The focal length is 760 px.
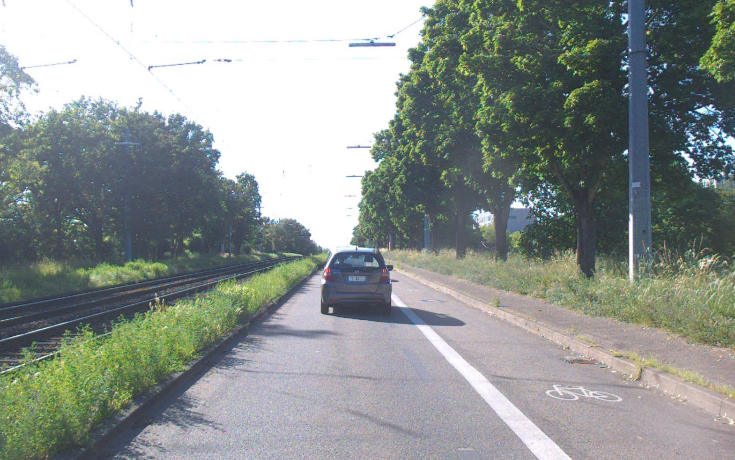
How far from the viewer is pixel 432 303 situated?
21099mm

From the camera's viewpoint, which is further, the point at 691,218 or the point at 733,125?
the point at 691,218

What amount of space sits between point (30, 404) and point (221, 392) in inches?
97.0

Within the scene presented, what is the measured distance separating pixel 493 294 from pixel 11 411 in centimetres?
1922

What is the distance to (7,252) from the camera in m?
53.4

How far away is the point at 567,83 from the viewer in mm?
20977

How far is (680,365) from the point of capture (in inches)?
346

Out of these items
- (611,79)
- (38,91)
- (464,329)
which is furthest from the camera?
(38,91)

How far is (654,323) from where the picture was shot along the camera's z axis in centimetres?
1332

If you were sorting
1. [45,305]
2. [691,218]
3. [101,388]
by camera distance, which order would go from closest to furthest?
[101,388] → [45,305] → [691,218]

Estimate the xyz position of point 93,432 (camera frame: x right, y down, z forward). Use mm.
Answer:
(-1945, 1368, 5333)

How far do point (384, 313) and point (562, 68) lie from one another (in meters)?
9.11

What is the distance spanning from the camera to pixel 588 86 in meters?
18.9

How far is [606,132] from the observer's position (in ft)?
67.3

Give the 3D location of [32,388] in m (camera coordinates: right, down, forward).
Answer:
(-2.38, 1.07, 5.34)

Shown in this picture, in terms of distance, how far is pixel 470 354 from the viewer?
1085 centimetres

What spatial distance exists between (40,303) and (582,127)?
15587 millimetres

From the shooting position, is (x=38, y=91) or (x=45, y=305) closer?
(x=45, y=305)

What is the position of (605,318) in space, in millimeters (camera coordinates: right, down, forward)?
(4646, 1640, 14721)

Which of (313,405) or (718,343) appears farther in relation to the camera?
(718,343)

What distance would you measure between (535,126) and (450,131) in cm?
1234

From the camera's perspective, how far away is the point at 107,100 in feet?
236

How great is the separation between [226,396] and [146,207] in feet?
194
